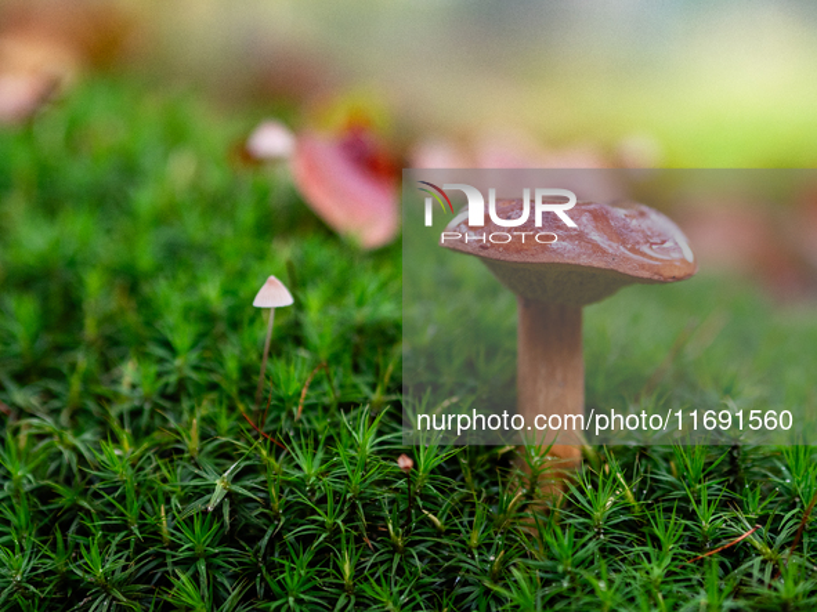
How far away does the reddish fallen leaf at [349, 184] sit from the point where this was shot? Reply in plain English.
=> The distance from the camera to the reddish fallen leaf at [349, 184] is 28.9 cm.
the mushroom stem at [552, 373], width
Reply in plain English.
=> For the mushroom stem at [552, 373], the width is 1.6 cm.
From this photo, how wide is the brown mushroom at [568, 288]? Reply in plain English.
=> Edge to edge, the brown mushroom at [568, 288] spans 5.3 cm.
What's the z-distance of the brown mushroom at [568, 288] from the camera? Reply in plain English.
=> In camera coordinates, the brown mushroom at [568, 288] has a depth of 18.8 cm.
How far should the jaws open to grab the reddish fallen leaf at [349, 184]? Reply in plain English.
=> The true width of the reddish fallen leaf at [349, 184] is 3.2 cm.
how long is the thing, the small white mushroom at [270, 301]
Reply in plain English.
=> Lengthwise, the small white mushroom at [270, 301] comes in at around 3.2 cm.
